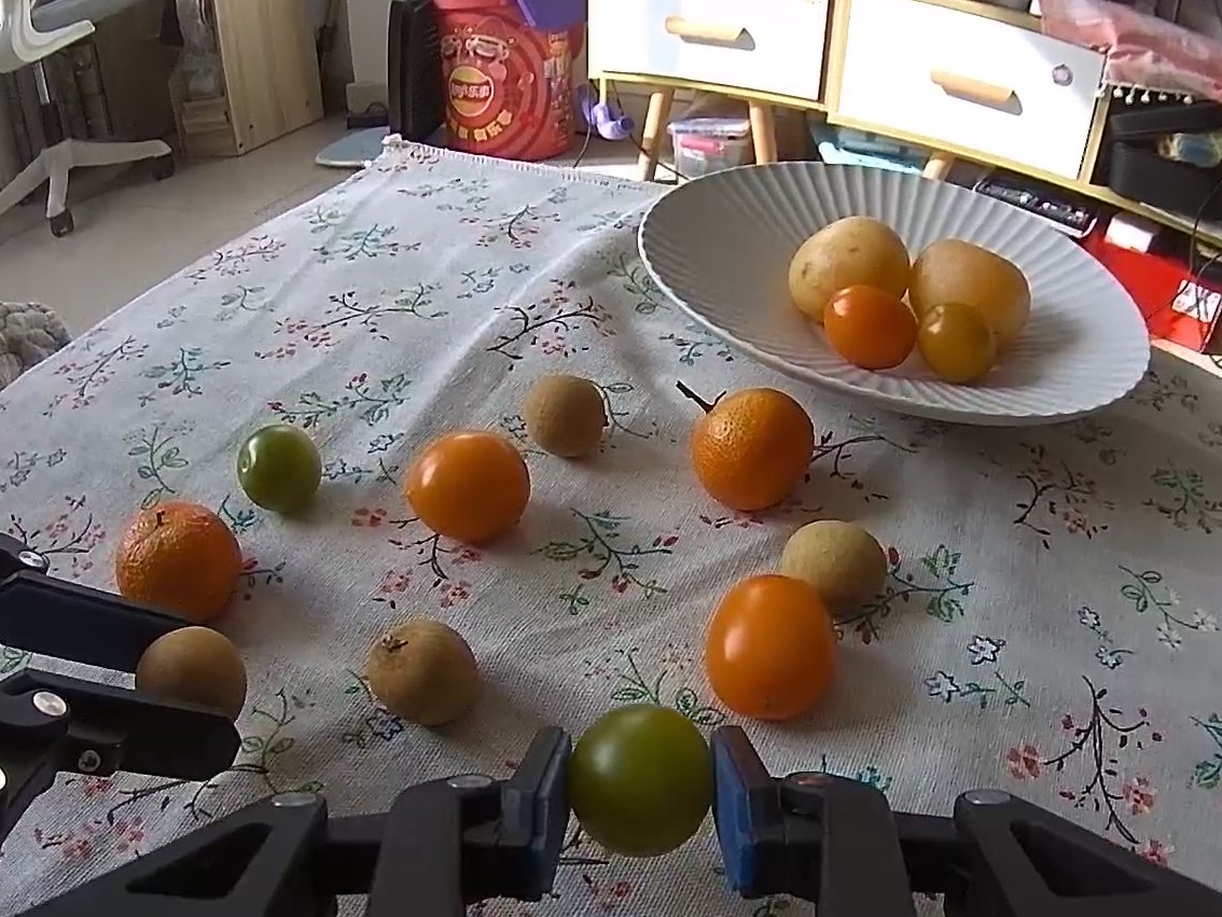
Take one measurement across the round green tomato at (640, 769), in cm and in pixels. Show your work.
Real size ≈ 2.7 cm
Edge pixels: (640, 704), (640, 857)
Apparent size = 857 - 704 = 153 px
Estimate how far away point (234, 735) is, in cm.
15.1
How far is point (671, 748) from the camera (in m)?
0.131
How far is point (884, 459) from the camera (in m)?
0.252
